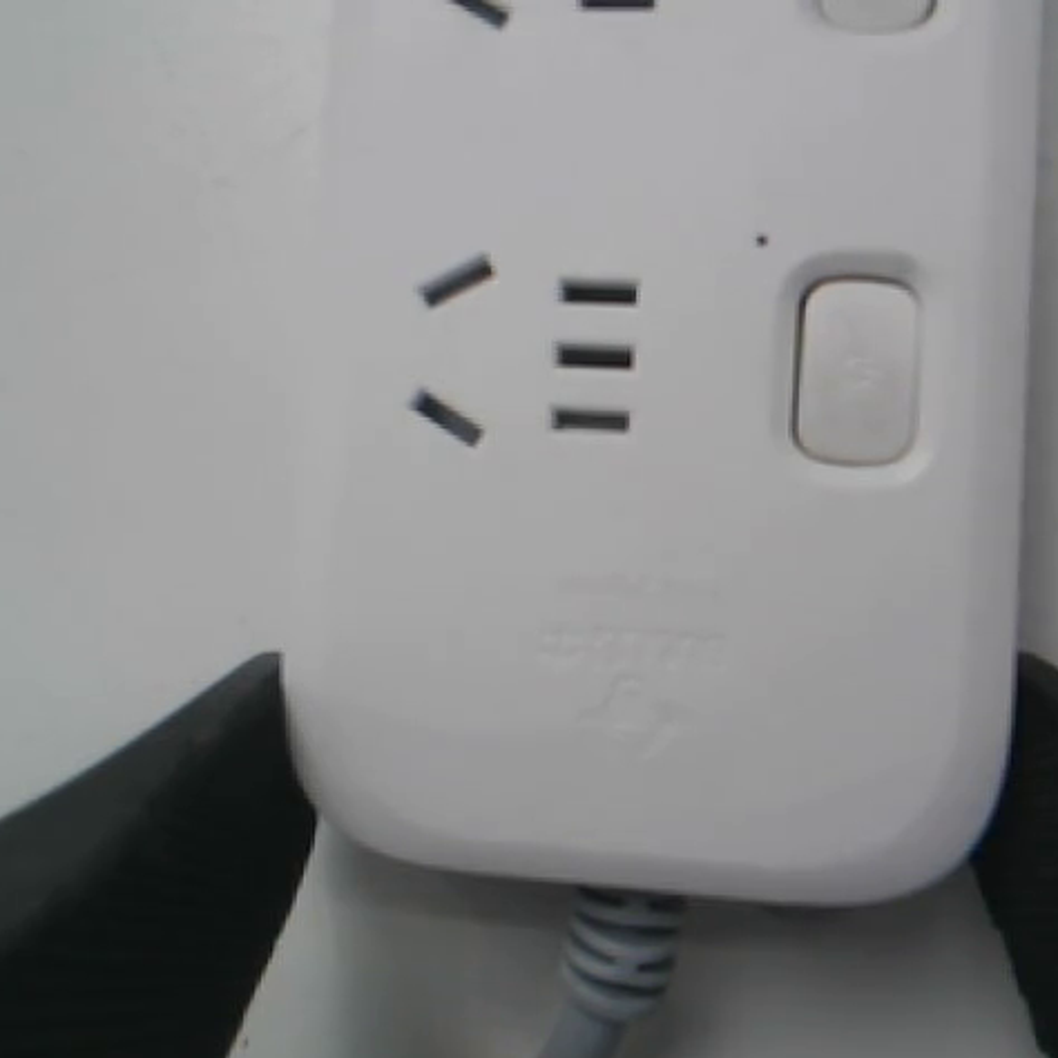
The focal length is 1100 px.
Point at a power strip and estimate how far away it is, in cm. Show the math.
Position in the image: (655, 619)
Edges: (317, 425), (1021, 456)
Size in the image = sqrt((1021 - 317)^2 + (456 - 425)^2) = 705 px
Physical size: about 6.8 cm
Depth = focal length * physical size / size in the image = 1100 * 6.8 / 705 = 10.6 cm
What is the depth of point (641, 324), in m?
0.105
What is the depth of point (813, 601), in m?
0.101
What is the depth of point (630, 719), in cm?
10.1
